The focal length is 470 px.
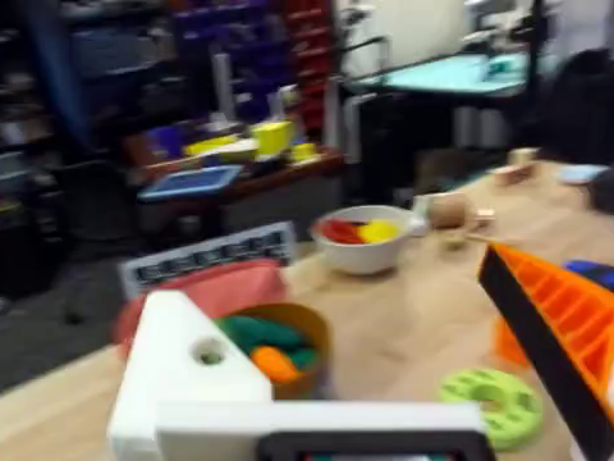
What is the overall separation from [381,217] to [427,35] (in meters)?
2.804

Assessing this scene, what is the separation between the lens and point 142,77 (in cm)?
368.5

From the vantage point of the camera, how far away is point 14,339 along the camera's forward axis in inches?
92.92

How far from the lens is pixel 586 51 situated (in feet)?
5.006

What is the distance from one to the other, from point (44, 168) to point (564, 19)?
3.429 metres

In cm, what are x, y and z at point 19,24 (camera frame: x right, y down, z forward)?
(-205.4, -147.1, 318.3)

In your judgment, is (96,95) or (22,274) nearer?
(22,274)

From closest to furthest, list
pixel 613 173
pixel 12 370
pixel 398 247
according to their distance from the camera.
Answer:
pixel 398 247 → pixel 613 173 → pixel 12 370

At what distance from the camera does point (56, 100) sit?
336.7 centimetres

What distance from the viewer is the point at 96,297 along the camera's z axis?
8.753 ft

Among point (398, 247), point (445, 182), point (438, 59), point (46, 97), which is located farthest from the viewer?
point (46, 97)

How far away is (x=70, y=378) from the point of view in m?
0.592

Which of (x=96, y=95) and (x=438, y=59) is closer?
(x=438, y=59)

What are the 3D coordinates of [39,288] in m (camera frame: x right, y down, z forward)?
(-1.690, 0.367, 2.803)

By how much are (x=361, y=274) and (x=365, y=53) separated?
2.825 metres

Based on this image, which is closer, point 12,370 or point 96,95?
point 12,370

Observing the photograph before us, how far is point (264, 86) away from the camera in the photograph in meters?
3.708

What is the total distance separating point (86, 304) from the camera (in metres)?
2.618

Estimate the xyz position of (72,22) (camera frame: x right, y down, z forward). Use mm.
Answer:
(-1781, -1579, 3410)

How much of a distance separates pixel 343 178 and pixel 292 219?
1.465 ft

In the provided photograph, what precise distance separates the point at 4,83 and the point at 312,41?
91.26 inches

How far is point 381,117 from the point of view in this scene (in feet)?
7.643

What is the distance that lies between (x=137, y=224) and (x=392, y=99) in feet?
4.506
